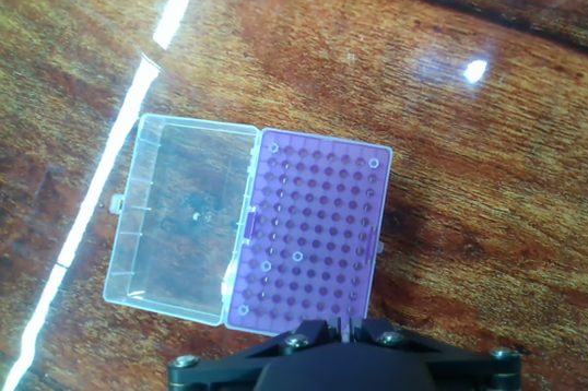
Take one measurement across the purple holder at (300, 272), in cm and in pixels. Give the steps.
Real size ≈ 8.3 cm
Edges: (241, 224), (376, 250)
Apparent size = sqrt((376 - 241)^2 + (250 - 224)^2) = 137 px
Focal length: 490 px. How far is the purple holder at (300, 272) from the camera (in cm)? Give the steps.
Distance from the camera = focal length * real size / apparent size = 490 * 8.3 / 137 = 29.7 cm
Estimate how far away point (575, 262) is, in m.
0.33
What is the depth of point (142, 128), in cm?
33.6
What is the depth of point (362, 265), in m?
0.29
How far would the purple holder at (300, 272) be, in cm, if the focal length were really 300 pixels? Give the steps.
Distance from the camera = focal length * real size / apparent size = 300 * 8.3 / 137 = 18.2 cm
